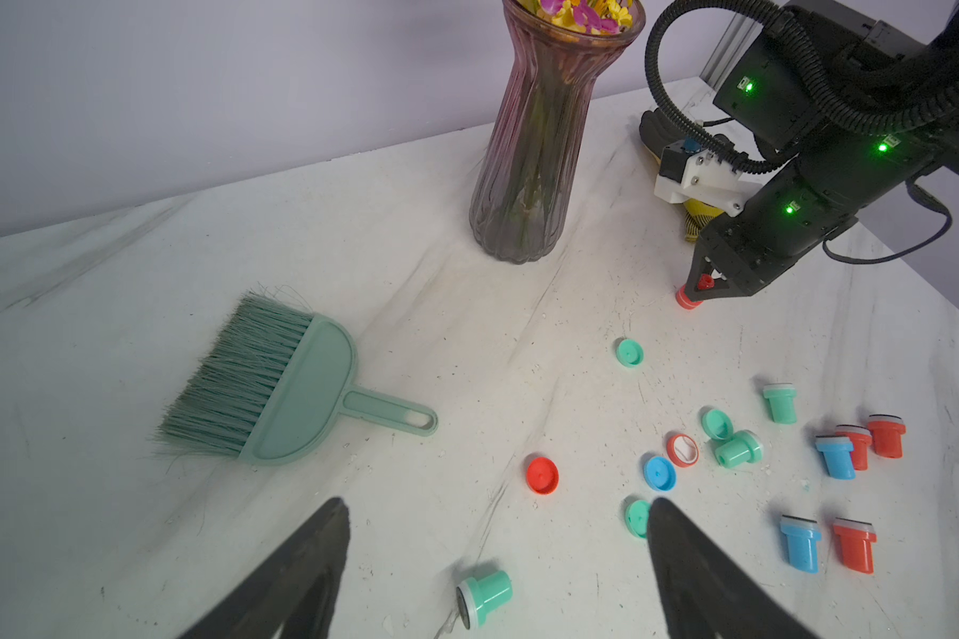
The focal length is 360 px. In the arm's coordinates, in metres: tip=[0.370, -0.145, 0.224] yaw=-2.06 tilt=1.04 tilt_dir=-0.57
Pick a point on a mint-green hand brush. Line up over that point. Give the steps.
Mint-green hand brush: at (288, 387)
Spot straight below the gripper: (464, 542)
Error right in the picture ≈ -0.148 m
Error up in the picture ≈ 0.100 m
Picture right, in the arm's axes = (cos(yaw), sin(yaw)) = (cos(-2.06), sin(-2.06)) = (-0.470, -0.883)
Picture up, in the arm's axes = (-sin(yaw), cos(yaw)) = (0.883, -0.470)
Move = error right × picture right + error up × picture up = -0.148 × (-0.470, -0.883) + 0.100 × (0.883, -0.470) = (0.158, 0.084) m
New position = tip + move = (0.370, -0.145) + (0.158, 0.084) = (0.528, -0.061) m
Length of the move = √(0.158² + 0.084²) = 0.179 m
Already lined up (within 0.02 m)? 0.179 ≥ 0.02, so no
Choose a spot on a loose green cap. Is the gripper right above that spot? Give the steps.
Loose green cap: at (637, 517)
Spot straight below the gripper: (464, 542)
Error right in the picture ≈ 0.140 m
Error up in the picture ≈ 0.017 m
Picture right, in the arm's axes = (cos(yaw), sin(yaw)) = (cos(-2.06), sin(-2.06)) = (-0.470, -0.883)
Picture up, in the arm's axes = (-sin(yaw), cos(yaw)) = (0.883, -0.470)
Move = error right × picture right + error up × picture up = 0.140 × (-0.470, -0.883) + 0.017 × (0.883, -0.470) = (-0.051, -0.132) m
New position = tip + move = (0.370, -0.145) + (-0.051, -0.132) = (0.319, -0.277) m
Length of the move = √((-0.051)² + (-0.132)²) = 0.142 m
Lined up (within 0.02 m)? 0.142 ≥ 0.02, so no
